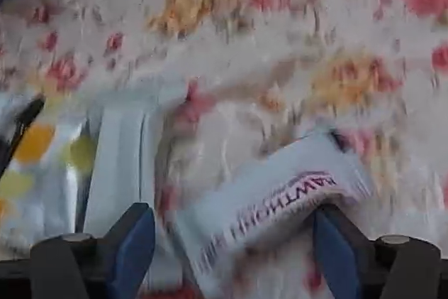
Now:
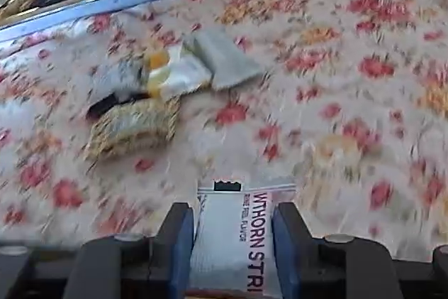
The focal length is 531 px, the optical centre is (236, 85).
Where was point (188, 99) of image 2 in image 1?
hidden
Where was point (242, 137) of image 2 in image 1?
out of view
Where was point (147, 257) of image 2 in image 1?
on the gripper
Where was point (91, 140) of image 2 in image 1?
out of view
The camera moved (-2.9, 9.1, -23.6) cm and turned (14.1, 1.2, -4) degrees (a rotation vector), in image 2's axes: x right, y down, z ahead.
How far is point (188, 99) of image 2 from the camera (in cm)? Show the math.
In image 1: hidden, so can't triangulate
Estimated depth ≈ 40.1 cm
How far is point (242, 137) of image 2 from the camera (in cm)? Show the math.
In image 1: out of view, so can't triangulate
Estimated depth ≈ 35.6 cm
